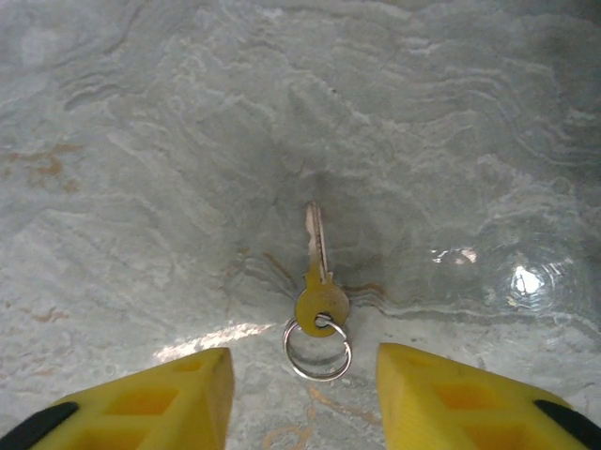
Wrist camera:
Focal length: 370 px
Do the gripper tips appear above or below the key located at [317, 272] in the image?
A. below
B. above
A
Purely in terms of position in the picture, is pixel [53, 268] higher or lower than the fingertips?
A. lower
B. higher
B
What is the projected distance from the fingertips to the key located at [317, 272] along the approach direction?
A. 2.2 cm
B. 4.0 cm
A
